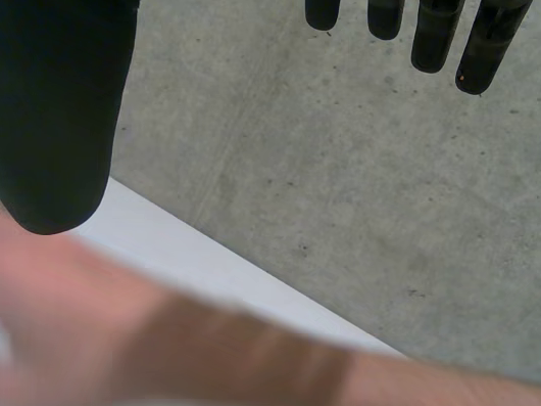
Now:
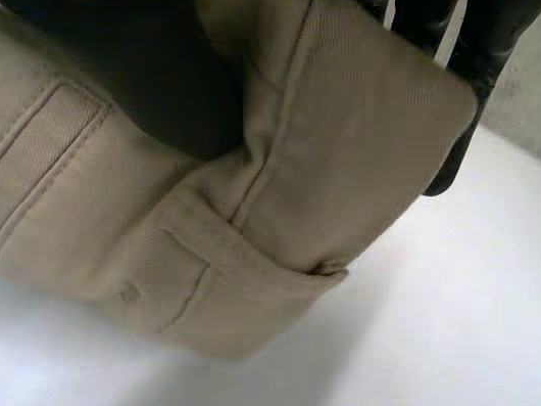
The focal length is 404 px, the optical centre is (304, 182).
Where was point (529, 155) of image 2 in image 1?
[321, 312]
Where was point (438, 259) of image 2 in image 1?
out of view
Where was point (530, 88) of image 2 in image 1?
[317, 253]
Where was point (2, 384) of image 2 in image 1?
out of view
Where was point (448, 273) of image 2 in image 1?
out of view
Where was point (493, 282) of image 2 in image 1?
out of view
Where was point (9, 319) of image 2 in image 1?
out of view
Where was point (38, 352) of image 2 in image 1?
out of view
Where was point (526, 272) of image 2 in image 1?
out of view
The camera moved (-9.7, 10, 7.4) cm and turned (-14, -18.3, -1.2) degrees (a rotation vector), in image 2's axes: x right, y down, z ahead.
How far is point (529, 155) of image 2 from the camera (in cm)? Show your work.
In image 1: (321, 312)
Lens distortion: small
With the camera's turn undone = (321, 312) rotated by (14, 18.3, 1.2) degrees = (451, 215)
Parallax in x = 451 − 529 = -78 px
Pixels from centre = 451 − 304 = 147 px
Depth = (focal length × move right − pixels from centre × move ahead) / parallax = (404 × (-9.7) − 147 × 7.4) / (-78) = (-3918.8 − 1087.8) / (-78) = -5006.6 / (-78) = 64.2 cm
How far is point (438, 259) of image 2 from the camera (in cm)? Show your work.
In image 1: out of view, so can't triangulate
Depth by eye ≈ 43.4 cm
